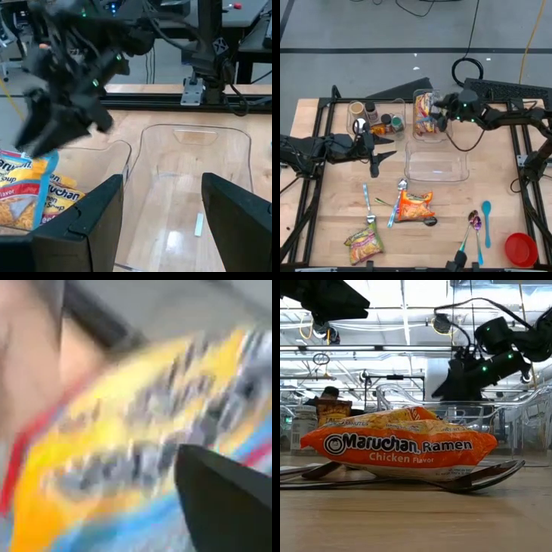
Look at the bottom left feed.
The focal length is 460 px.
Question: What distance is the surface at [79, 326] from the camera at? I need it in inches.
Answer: 14.3 in

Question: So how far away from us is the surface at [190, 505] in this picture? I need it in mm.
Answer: 105 mm

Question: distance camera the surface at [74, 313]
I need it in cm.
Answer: 36.6 cm

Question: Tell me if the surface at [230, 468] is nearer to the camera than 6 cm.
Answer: no

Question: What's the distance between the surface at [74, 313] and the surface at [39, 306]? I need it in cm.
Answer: 4.0 cm

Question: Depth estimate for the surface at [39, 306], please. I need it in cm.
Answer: 38.4 cm

